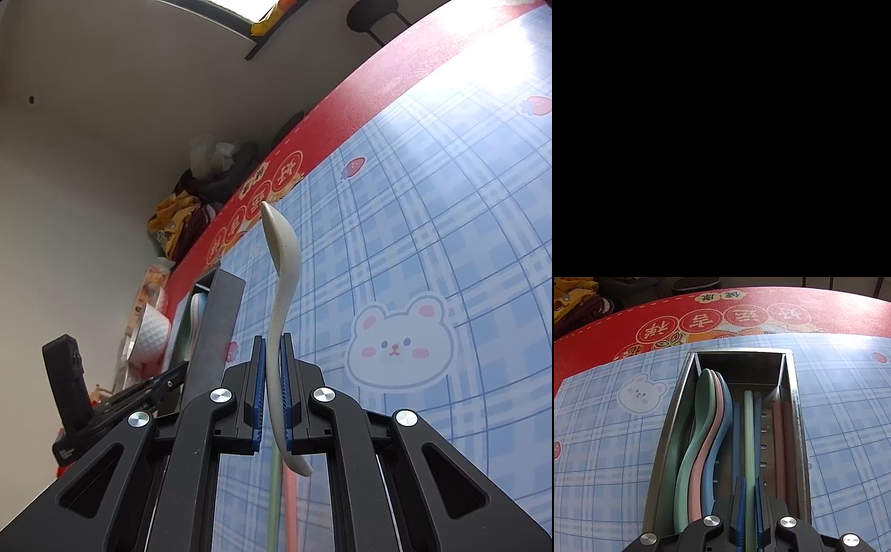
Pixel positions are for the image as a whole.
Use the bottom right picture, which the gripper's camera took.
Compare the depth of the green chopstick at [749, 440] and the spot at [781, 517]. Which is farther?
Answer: green chopstick at [749, 440]
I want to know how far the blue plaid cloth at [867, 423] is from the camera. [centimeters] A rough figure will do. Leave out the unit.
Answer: 17
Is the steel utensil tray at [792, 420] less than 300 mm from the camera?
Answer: Yes.
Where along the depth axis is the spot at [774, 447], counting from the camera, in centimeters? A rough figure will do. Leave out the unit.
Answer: 16
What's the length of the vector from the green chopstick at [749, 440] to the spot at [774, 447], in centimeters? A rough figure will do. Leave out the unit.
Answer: 3
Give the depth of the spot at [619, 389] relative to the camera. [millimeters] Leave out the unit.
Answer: 228
